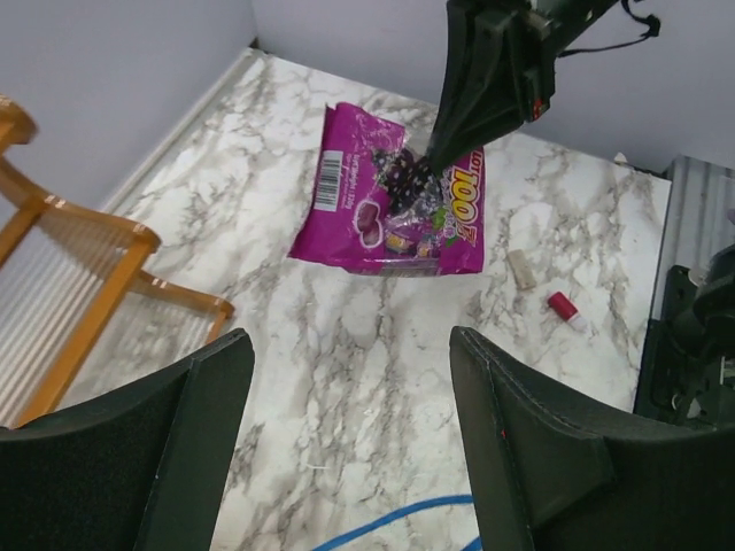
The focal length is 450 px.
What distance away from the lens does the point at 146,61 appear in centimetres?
62.1

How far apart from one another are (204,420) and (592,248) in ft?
2.012

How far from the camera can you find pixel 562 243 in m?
0.614

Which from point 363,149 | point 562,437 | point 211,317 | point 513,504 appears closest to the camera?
point 562,437

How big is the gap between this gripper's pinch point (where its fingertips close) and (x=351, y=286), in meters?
0.431

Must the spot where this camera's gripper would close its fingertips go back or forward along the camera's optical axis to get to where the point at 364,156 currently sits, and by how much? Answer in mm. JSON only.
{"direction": "forward", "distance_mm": 195}

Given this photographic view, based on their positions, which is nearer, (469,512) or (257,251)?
(469,512)

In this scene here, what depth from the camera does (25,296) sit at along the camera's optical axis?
436mm

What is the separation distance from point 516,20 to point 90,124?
541 millimetres

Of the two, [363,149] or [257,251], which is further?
[257,251]

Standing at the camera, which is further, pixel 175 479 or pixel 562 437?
pixel 175 479

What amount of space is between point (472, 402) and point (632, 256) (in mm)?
589

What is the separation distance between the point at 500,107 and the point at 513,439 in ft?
1.015

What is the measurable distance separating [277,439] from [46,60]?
0.493 metres

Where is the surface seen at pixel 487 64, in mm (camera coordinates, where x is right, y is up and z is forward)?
(78, 146, 301)

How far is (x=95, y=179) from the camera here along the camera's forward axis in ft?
2.008

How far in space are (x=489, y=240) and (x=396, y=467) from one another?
319mm

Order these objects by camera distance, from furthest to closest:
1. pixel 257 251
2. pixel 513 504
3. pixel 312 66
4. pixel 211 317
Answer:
pixel 312 66 > pixel 257 251 > pixel 211 317 > pixel 513 504

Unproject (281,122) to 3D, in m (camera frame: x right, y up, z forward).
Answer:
(-0.143, 0.254, 0.716)

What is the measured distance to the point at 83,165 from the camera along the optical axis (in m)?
0.585

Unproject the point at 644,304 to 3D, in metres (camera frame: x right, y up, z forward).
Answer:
(0.350, -0.030, 0.571)

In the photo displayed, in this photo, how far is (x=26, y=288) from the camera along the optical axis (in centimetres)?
43.4

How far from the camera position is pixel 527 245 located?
0.612 m

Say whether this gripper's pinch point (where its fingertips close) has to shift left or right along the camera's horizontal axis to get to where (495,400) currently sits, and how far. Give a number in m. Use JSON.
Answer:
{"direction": "right", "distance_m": 0.034}

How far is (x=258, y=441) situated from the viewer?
48.9 cm

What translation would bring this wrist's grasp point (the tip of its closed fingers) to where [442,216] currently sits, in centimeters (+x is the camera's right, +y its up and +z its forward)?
(6.6, 7.2, 22.3)

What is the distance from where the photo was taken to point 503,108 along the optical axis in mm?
340
